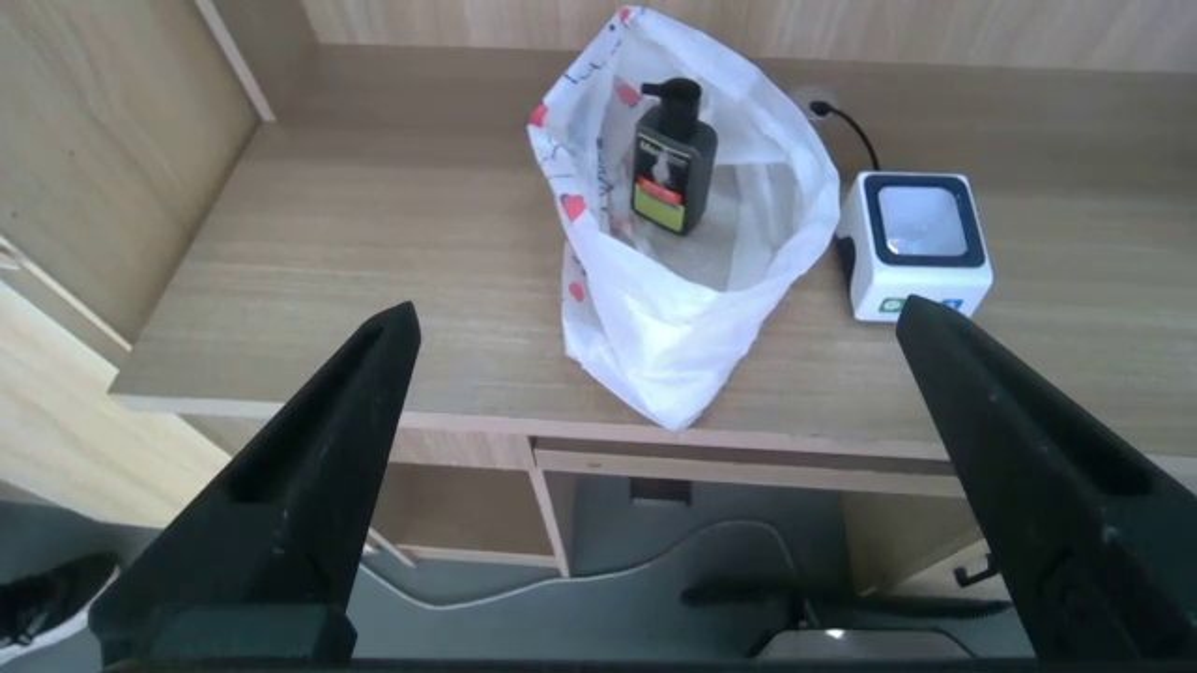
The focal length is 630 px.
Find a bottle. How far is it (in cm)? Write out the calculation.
Position in the image: (676, 139)
Edge pixels: (634, 152), (713, 159)
Apparent span = sqrt((713 - 634)^2 + (159 - 152)^2) = 79 px
Physical span: about 6.4 cm
Distance = focal length * physical span / apparent span = 630 * 6.4 / 79 = 51.0 cm
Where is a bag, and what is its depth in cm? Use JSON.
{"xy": [670, 298], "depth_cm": 37.7}
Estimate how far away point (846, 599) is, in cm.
104.5
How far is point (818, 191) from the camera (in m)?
0.50
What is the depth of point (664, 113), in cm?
46.7
